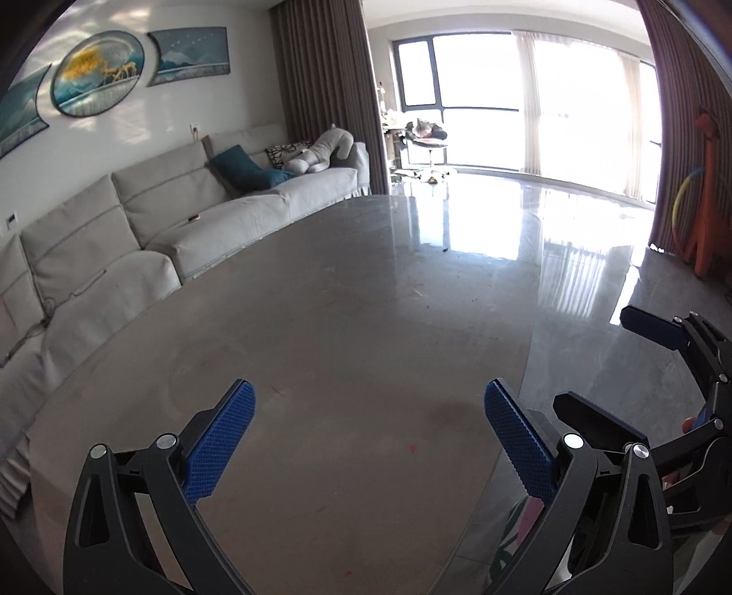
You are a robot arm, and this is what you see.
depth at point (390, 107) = 320cm
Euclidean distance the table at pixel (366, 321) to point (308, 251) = 28cm
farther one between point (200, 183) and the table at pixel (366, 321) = point (200, 183)
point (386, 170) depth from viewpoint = 214cm
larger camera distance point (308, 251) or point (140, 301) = point (140, 301)
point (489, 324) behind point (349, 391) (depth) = 5cm
